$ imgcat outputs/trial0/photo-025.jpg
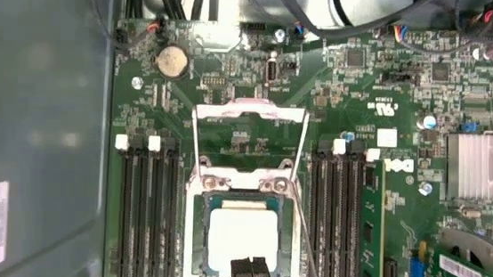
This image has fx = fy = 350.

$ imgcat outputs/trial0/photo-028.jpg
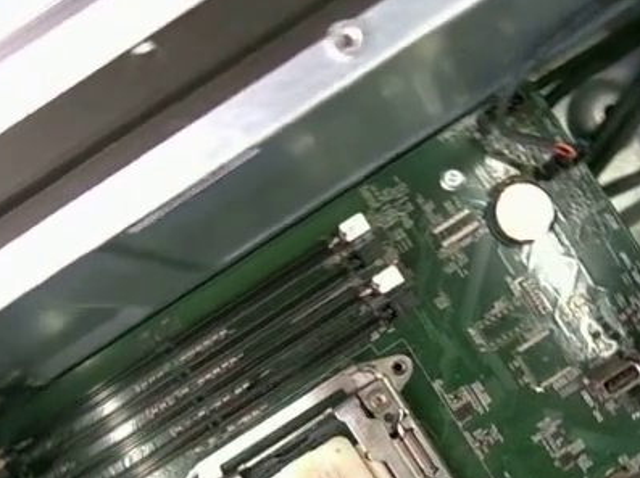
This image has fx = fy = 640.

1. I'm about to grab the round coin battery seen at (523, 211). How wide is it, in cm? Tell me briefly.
Probably around 2.3 cm.
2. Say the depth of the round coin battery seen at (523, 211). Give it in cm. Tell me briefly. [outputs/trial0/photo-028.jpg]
Estimated at 22.3 cm.
